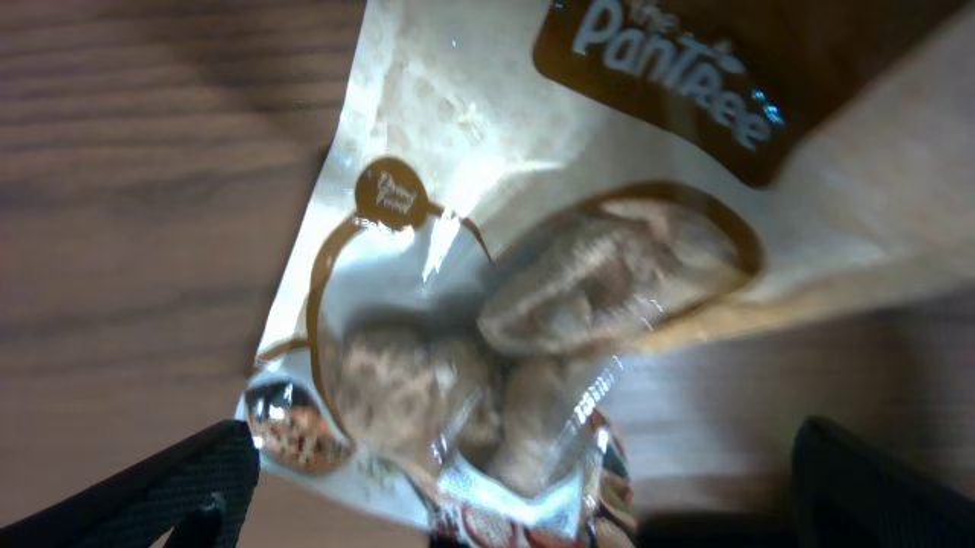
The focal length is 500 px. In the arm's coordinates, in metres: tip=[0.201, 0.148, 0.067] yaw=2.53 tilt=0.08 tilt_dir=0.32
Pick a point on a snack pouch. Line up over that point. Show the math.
Snack pouch: at (634, 177)
Where the gripper would land: (498, 290)
Offset right in the picture ≈ 0.031 m
Offset up in the picture ≈ 0.039 m
Picture right, in the arm's axes = (cos(yaw), sin(yaw)) = (cos(2.53), sin(2.53)) = (-0.819, 0.574)
Picture up, in the arm's axes = (-sin(yaw), cos(yaw)) = (-0.574, -0.819)
Move = offset right × picture right + offset up × picture up = 0.031 × (-0.819, 0.574) + 0.039 × (-0.574, -0.819) = (-0.048, -0.014) m
Goal = tip + move = (0.201, 0.148) + (-0.048, -0.014) = (0.153, 0.134) m
Length of the move = √((-0.048)² + (-0.014)²) = 0.050 m
Lined up before moving (within 0.02 m)? 0.050 ≥ 0.02, so no
